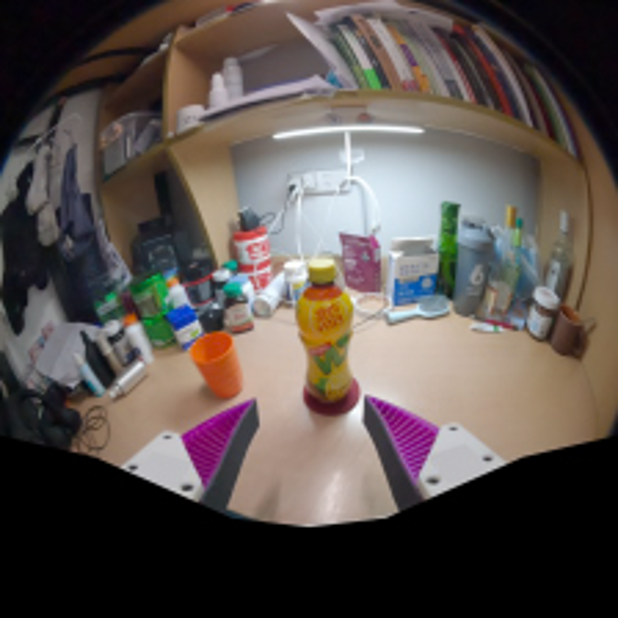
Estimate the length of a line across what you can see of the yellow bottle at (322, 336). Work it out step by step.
Actual size ≈ 5.5 cm
Edges: (303, 338), (353, 334)
Size in pixels = √((353 − 303)² + (338 − 334)²) = 50 px
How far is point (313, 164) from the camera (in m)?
0.664
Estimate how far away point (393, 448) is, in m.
0.089
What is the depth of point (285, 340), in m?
0.499
